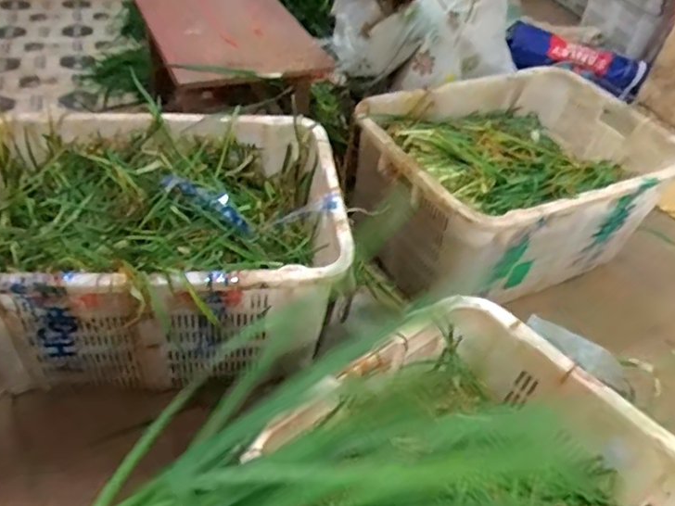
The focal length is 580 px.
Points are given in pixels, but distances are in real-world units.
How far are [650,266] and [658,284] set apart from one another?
60mm

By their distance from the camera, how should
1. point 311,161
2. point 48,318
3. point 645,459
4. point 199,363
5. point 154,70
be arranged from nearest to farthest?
1. point 645,459
2. point 48,318
3. point 199,363
4. point 311,161
5. point 154,70

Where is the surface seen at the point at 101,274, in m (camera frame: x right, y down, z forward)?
(-0.371, 0.034, 0.889)

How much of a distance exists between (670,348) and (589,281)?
9.29 inches

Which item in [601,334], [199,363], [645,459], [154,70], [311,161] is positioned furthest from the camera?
[154,70]

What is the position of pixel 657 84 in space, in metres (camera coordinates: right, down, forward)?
(1.162, -0.613, 2.207)

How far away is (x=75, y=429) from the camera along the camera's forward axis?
1.109 meters

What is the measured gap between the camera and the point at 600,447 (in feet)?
2.754

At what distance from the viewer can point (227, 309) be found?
985mm

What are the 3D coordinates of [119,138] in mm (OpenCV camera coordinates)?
(-503, -264, 1305)

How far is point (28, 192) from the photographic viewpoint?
1.252 m

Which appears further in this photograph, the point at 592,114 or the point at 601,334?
the point at 592,114

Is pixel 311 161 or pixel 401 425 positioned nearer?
pixel 401 425

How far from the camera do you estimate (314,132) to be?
125.4 cm

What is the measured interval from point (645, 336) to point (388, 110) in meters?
0.825

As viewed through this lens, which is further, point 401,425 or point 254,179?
point 254,179

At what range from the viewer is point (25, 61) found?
247.3cm

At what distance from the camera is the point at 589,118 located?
1.689m

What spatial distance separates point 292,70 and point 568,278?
91.8 cm

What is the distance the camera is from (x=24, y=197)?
48.52 inches

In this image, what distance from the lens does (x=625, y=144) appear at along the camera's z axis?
1.581 meters

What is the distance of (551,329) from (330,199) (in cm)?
44.8

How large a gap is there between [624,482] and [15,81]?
2220 millimetres
